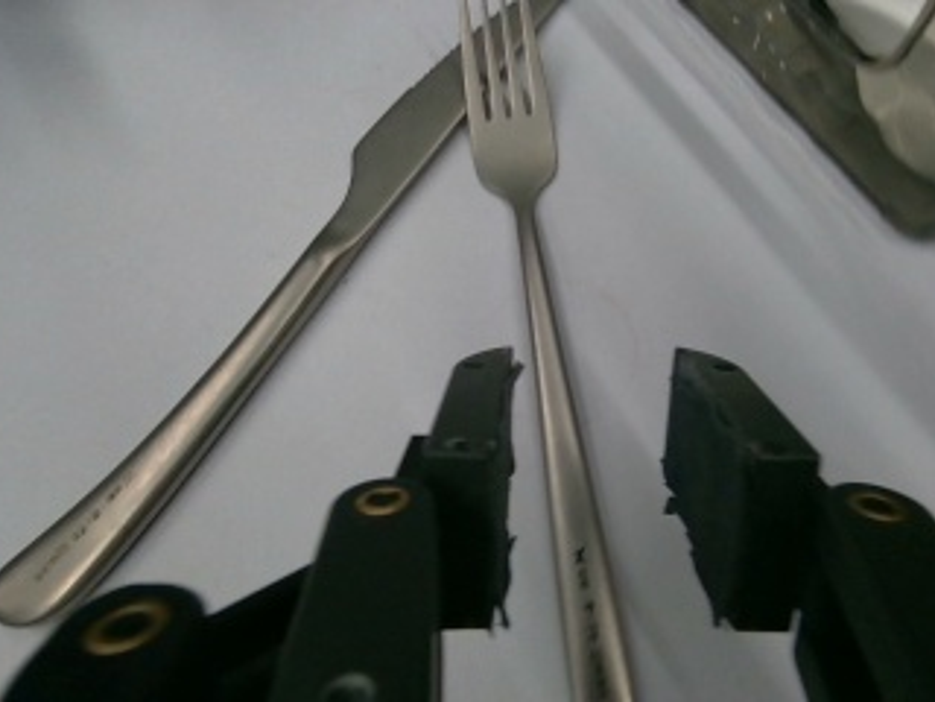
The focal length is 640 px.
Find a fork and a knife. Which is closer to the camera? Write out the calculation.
Fork: pixel (509, 109), depth ≈ 18.1 cm
Knife: pixel (71, 557), depth ≈ 14.5 cm
Comparison: 14.5 < 18.1
Closer: knife
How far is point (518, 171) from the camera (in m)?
0.17
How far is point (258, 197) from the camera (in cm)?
17.7
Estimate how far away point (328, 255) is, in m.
0.17
